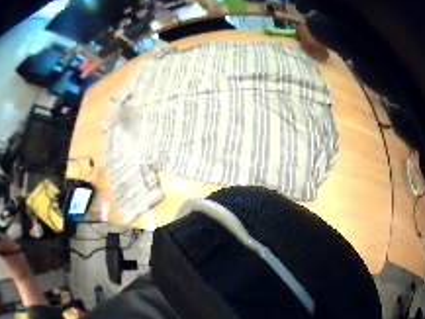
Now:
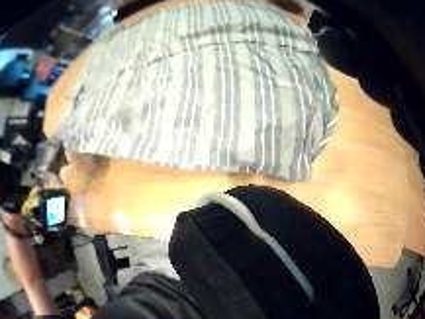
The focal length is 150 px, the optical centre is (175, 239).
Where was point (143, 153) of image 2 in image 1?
[188, 165]
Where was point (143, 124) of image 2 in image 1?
[191, 142]
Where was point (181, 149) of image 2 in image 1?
[220, 167]
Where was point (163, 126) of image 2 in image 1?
[208, 147]
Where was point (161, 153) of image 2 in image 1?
[203, 167]
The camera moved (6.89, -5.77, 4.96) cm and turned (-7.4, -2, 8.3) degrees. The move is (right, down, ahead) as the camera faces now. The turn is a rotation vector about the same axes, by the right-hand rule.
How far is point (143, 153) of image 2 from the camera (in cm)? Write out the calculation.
Match in image 1: (188, 165)
Lens distortion: too large to triangulate
Depth by eye ≈ 24.8 cm
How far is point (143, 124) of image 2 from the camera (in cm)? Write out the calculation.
Match in image 1: (191, 142)
Lens distortion: too large to triangulate
Depth by eye ≈ 23.0 cm
